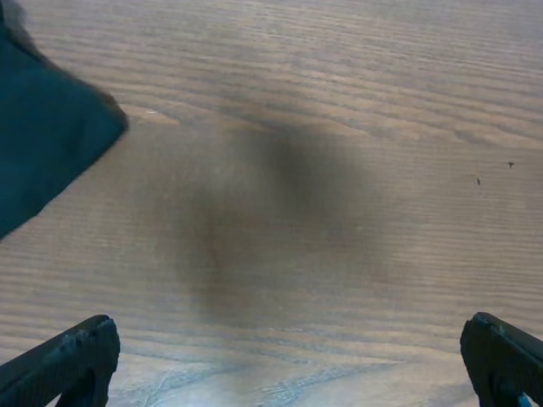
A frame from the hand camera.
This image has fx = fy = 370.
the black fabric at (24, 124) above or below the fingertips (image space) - above
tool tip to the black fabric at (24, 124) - 251mm
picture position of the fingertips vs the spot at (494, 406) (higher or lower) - higher
